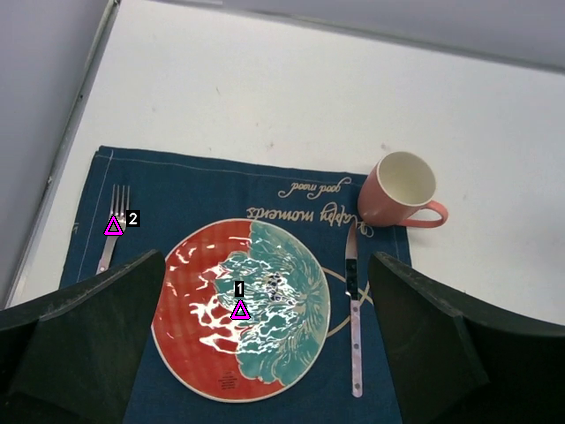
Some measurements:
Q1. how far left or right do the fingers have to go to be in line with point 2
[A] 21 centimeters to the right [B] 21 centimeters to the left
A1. B

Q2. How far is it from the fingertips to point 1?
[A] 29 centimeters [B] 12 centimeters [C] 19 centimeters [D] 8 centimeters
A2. A

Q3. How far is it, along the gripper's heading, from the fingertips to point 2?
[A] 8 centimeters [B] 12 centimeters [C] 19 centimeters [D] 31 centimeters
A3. C

